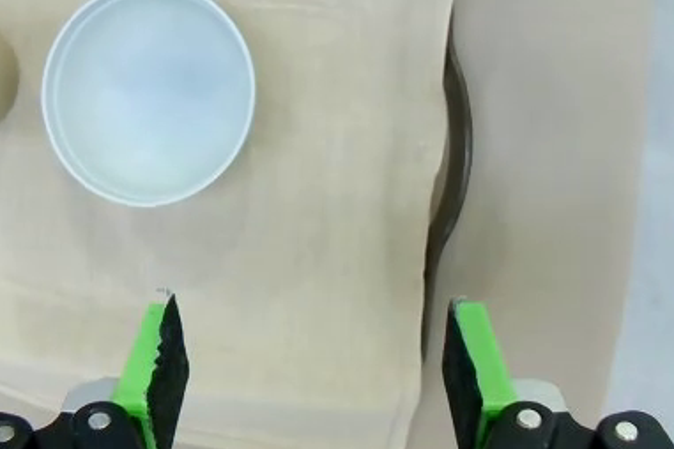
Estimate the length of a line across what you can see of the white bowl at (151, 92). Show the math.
Real span ≈ 12.1 cm
Opposite edges: (41, 95), (255, 95)
Span in the image = 255 − 41 = 214 px
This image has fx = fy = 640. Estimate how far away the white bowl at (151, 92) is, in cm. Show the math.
Distance = focal length × real span / span in the image = 640 × 12.1 / 214 = 36.2 cm
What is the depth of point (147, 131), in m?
0.36
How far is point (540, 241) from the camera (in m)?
0.34
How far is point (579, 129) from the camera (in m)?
0.34
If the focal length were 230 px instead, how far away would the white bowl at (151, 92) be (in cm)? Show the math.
Distance = focal length × real span / span in the image = 230 × 12.1 / 214 = 13.0 cm
